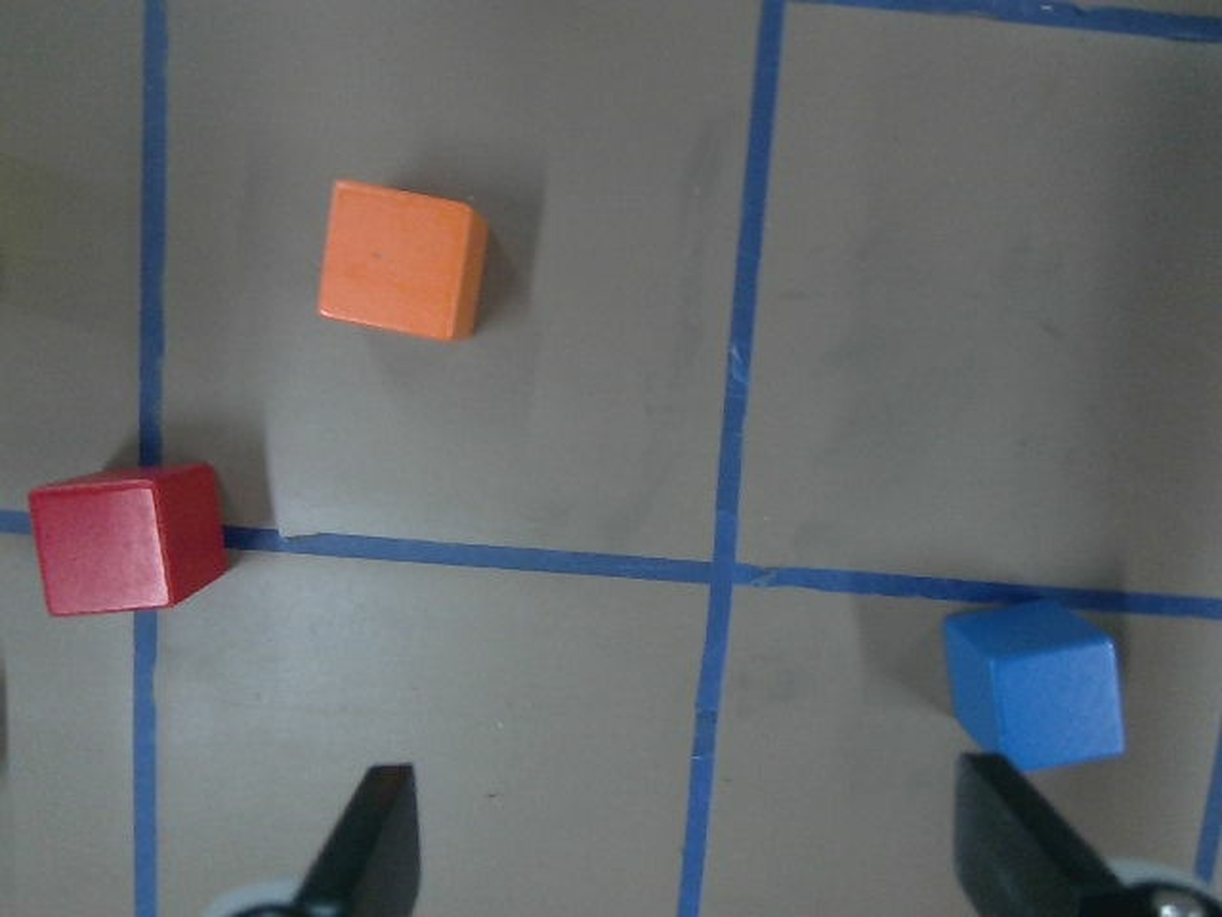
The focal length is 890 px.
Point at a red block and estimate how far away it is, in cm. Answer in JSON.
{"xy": [128, 539], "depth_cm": 32.6}
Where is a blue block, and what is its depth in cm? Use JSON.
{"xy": [1033, 669], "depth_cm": 33.8}
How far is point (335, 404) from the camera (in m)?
0.369
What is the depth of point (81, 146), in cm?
35.2
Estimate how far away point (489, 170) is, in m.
0.357
